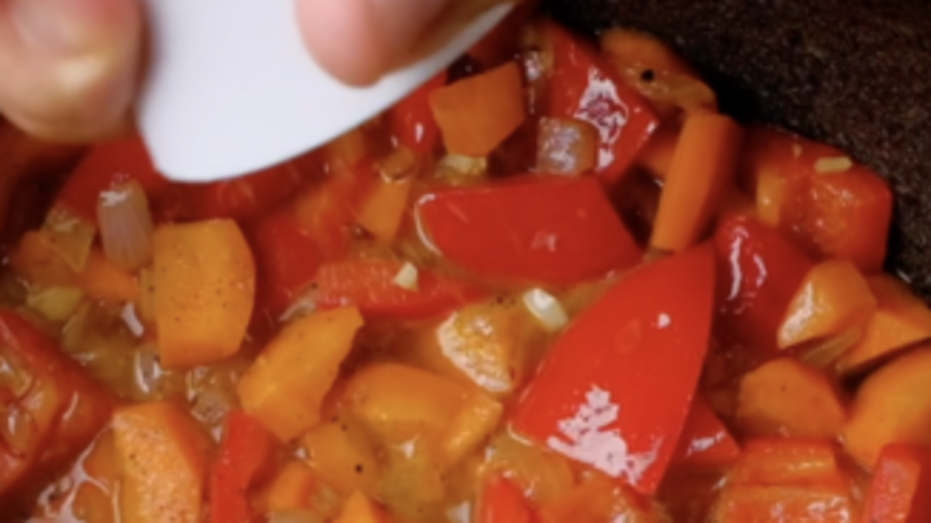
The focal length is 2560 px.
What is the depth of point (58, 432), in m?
0.53
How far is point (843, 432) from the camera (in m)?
0.54
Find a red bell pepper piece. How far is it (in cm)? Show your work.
Position in the image: (626, 372)
Edge pixels: (572, 458), (706, 244)
Size in the image = sqrt((706 - 572)^2 + (458 - 244)^2) = 252 px
Physical size ≈ 5.2 cm
Distance from the camera = focal length * physical size / size in the image = 2560 * 5.2 / 252 = 52.8 cm
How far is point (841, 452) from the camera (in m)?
0.54
